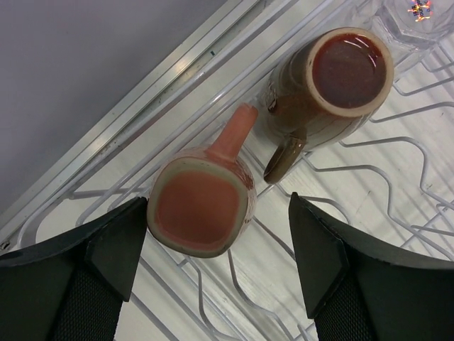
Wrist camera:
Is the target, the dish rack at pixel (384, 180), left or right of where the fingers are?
Pretty sure it's right.
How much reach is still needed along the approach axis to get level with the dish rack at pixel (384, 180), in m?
About 0.074 metres along the axis.
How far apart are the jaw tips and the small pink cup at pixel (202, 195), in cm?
About 2.9 centimetres.
